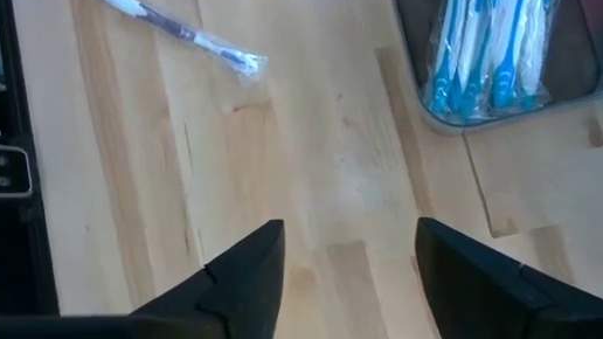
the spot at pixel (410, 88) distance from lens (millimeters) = 278
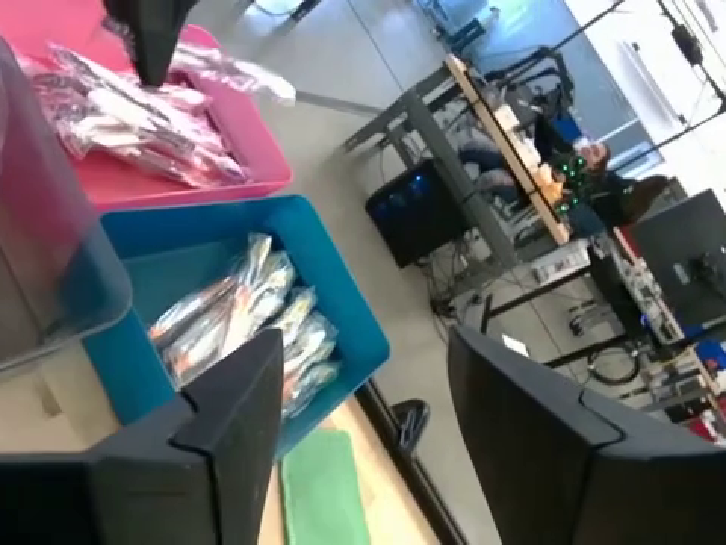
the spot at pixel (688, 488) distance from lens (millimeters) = 46
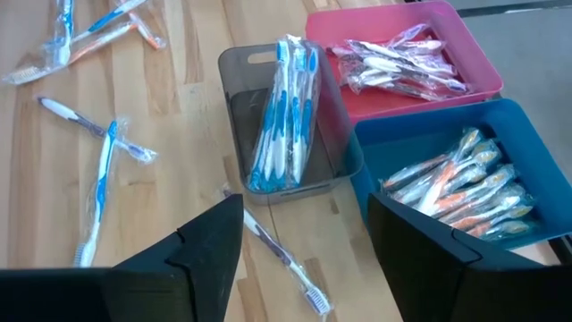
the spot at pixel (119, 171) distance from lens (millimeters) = 369
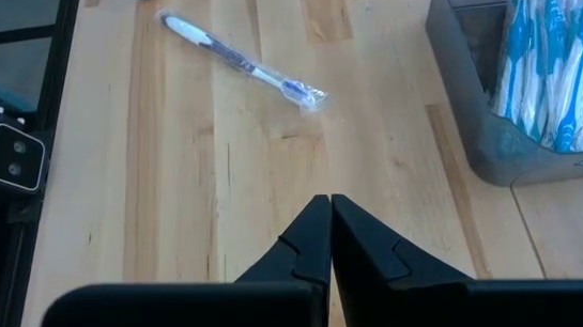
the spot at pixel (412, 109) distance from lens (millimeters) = 285
